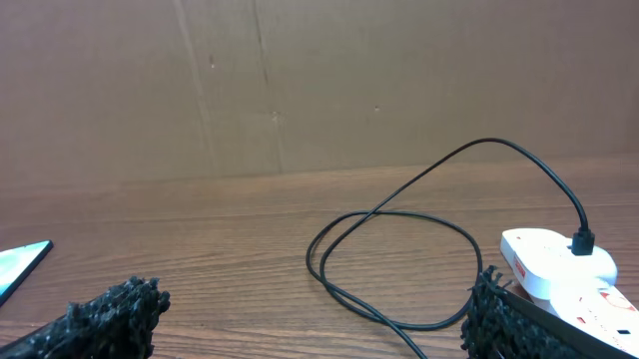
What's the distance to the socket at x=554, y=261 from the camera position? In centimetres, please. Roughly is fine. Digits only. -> 27
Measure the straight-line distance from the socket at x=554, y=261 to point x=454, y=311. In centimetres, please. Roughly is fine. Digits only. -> 10
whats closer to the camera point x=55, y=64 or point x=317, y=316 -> point x=317, y=316
